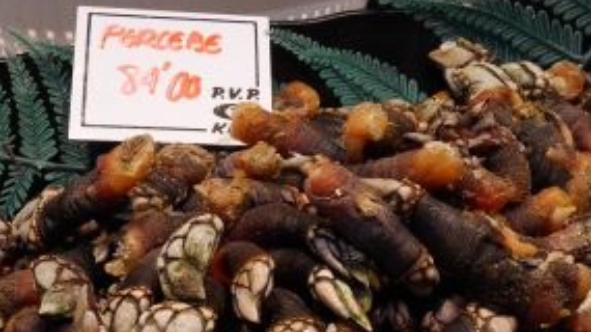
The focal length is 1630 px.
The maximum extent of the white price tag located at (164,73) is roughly 97 mm.
